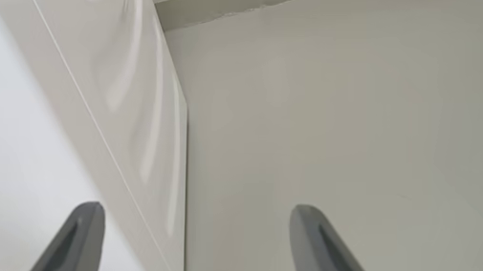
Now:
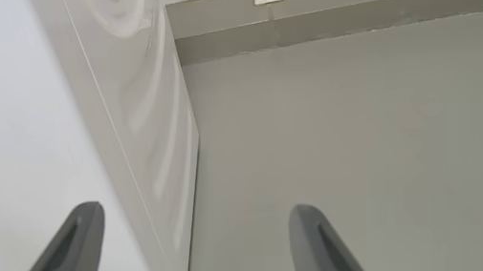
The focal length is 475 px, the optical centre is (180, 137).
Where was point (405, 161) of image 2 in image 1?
[411, 121]
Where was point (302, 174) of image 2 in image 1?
[301, 141]
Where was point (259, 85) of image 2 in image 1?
[249, 48]
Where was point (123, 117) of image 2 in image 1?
[98, 92]
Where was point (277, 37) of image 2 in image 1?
out of view
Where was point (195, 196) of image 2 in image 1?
[187, 172]
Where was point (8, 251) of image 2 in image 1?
out of view
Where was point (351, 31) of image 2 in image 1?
out of view
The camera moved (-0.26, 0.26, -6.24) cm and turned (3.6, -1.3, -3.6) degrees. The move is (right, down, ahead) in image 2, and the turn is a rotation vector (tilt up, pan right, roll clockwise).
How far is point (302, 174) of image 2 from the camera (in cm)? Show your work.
Same point in image 1: (301, 141)
Lens distortion: small
With the camera's turn undone = (301, 141) rotated by (-3.6, 1.3, 3.6) degrees = (311, 179)
Shift in x = 311 − 302 = 9 px, too small to triangulate
Depth ≈ 73.8 cm
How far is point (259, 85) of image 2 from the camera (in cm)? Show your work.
Same point in image 1: (249, 48)
Lens distortion: small
With the camera's turn undone = (249, 48) rotated by (-3.6, 1.3, 3.6) degrees = (264, 83)
Shift in x = 264 − 259 = 5 px, too small to triangulate
Depth ≈ 98.2 cm
